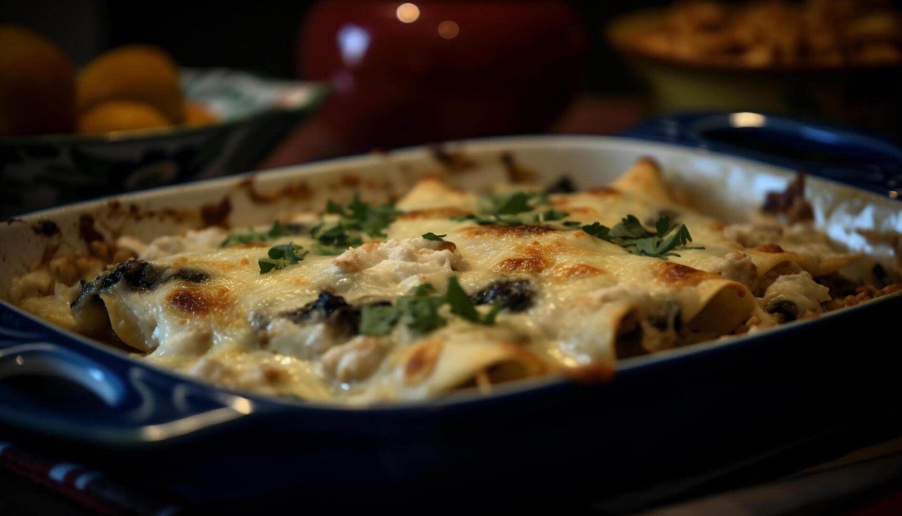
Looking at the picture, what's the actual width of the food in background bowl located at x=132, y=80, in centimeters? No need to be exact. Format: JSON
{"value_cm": 5}

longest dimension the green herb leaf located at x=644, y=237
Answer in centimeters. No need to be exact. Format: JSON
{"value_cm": 5}

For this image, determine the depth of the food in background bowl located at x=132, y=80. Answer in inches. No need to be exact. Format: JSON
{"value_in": 24}

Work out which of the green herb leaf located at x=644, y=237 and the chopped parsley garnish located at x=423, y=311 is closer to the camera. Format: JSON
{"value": "chopped parsley garnish"}

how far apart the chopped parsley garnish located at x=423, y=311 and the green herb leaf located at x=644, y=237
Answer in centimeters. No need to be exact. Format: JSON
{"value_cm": 11}

